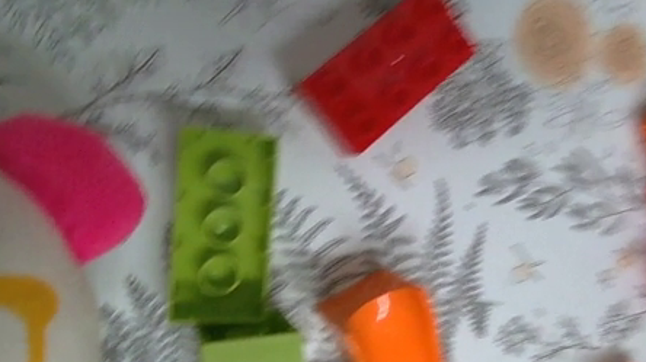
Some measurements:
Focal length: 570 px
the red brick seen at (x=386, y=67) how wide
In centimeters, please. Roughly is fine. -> It's about 3 centimeters across.
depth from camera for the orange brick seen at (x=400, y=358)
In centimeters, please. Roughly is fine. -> Looks like 20 centimeters.
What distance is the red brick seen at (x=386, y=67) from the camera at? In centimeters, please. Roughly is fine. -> I'd say 20 centimeters.
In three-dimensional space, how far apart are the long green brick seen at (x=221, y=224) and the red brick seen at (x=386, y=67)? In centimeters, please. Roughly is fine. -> ~8 centimeters
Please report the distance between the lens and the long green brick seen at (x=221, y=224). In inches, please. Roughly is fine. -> Depth: 7 inches.
